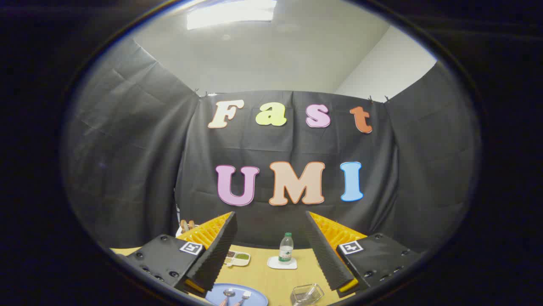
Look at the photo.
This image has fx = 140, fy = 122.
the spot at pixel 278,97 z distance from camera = 107.3 cm
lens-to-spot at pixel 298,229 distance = 73.6 cm
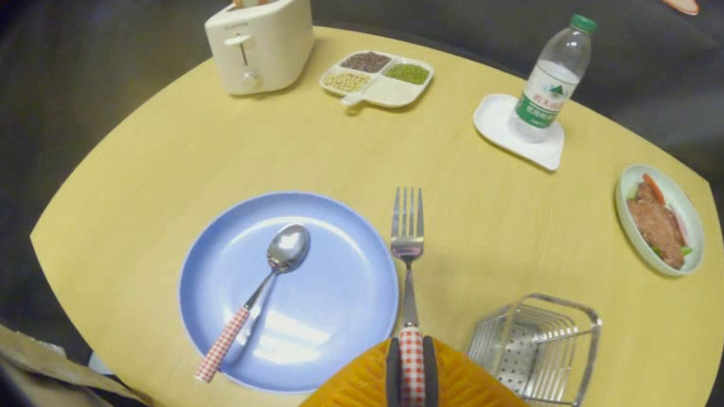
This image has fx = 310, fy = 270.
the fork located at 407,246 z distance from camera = 19.9 cm
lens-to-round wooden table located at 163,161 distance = 39.2 cm
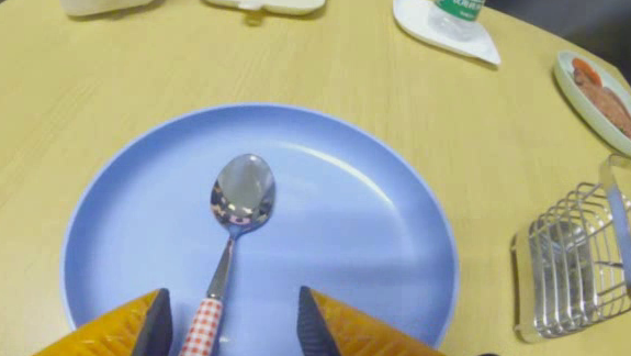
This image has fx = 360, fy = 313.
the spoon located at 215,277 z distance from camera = 17.4 cm
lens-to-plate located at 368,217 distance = 22.2 cm
